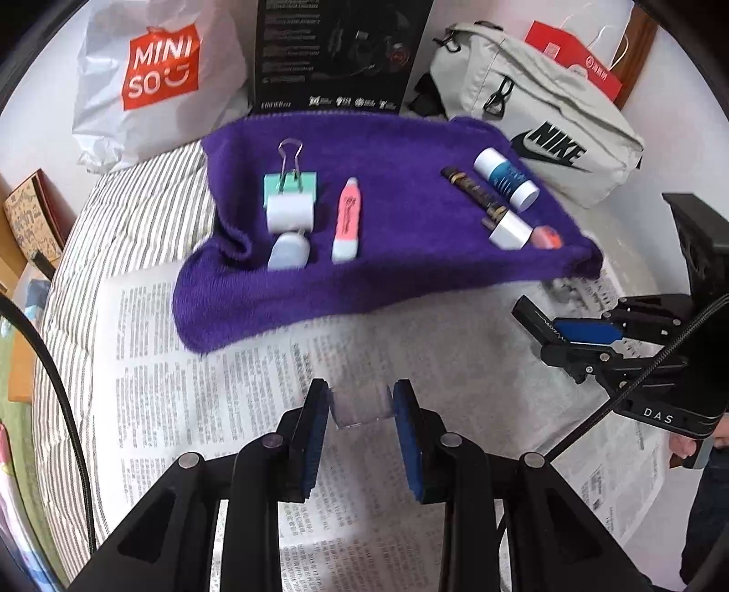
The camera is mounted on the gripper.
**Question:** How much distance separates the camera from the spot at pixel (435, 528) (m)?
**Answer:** about 0.118 m

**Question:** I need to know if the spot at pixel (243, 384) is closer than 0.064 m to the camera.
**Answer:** no

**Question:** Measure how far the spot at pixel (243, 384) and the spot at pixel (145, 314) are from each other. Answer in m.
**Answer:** about 0.089 m

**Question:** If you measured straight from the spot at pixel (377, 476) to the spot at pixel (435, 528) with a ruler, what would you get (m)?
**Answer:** about 0.047 m

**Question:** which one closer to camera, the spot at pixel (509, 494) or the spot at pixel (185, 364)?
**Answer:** the spot at pixel (509, 494)

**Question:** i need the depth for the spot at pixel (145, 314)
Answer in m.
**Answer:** about 0.149 m

